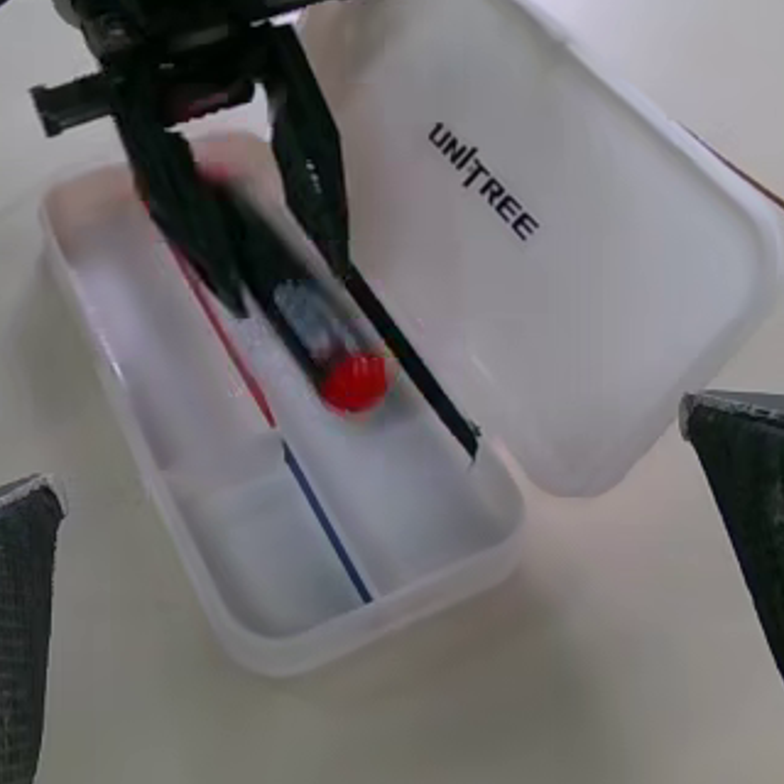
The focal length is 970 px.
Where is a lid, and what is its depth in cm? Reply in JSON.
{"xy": [569, 258], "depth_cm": 24.7}
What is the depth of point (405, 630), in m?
0.256
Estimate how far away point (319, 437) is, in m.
0.291
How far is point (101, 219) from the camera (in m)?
0.344
